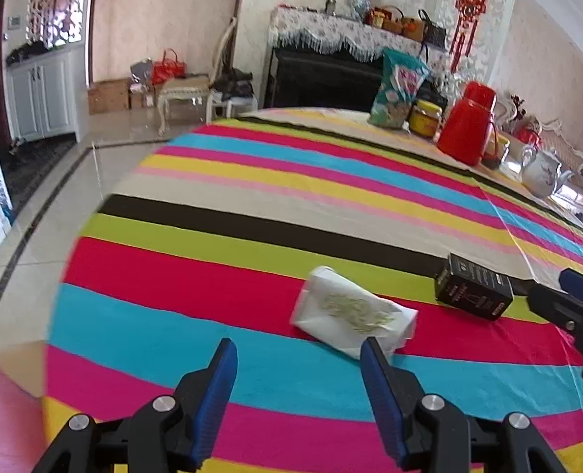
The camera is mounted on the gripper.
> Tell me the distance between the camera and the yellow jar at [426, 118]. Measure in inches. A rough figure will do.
Around 30 inches.
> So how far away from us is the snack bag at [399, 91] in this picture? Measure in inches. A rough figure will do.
Looks like 28 inches.
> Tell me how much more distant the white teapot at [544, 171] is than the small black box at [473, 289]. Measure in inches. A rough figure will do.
Approximately 16 inches.
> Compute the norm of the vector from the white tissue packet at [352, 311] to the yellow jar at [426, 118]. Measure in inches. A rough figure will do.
Around 30 inches, point to point.
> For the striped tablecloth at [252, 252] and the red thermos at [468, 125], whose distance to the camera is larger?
The red thermos is further away.
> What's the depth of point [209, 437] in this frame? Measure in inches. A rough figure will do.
Somewhere near 3 inches.
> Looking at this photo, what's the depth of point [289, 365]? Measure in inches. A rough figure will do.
About 8 inches.
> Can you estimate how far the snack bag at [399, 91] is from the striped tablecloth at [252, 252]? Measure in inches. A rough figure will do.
My estimate is 26 inches.
